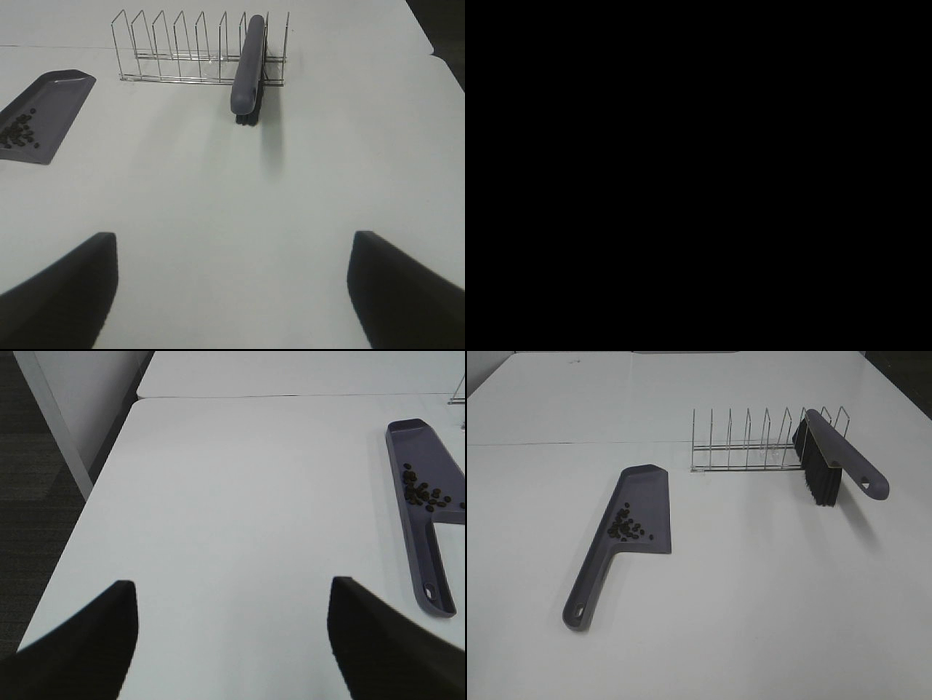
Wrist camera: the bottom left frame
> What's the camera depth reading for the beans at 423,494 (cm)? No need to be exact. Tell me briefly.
Close to 48 centimeters.
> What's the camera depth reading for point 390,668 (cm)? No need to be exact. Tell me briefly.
Close to 8 centimeters.
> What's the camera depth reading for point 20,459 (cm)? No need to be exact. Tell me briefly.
Close to 181 centimeters.
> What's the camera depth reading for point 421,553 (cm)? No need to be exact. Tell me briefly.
Close to 42 centimeters.
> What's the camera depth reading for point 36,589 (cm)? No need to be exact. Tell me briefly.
Close to 129 centimeters.
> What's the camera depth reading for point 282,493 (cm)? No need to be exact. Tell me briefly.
Close to 50 centimeters.
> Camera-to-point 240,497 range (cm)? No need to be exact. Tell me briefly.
Maybe 50 centimeters.
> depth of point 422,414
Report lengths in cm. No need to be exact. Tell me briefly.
Approximately 60 centimeters.
